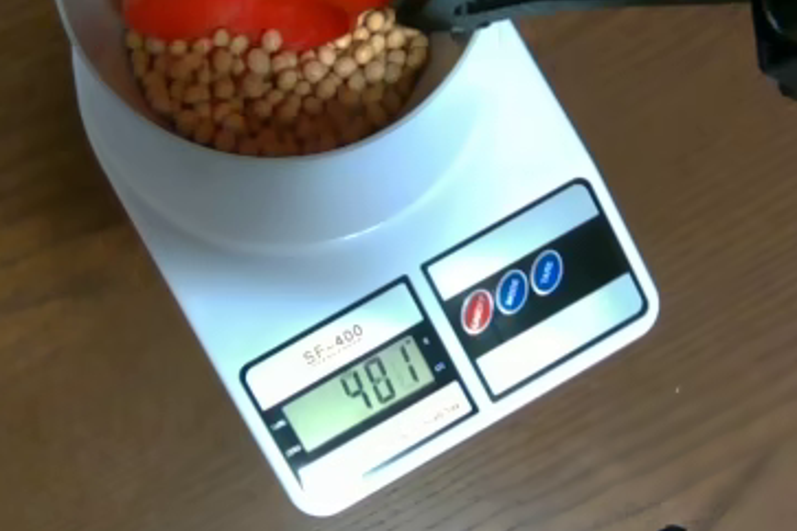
The distance between the lens and the white scale is 24.8 centimeters.
The distance between the lens and the display is 25.0 centimeters.
The breadth of the display is about 1.8 centimeters.
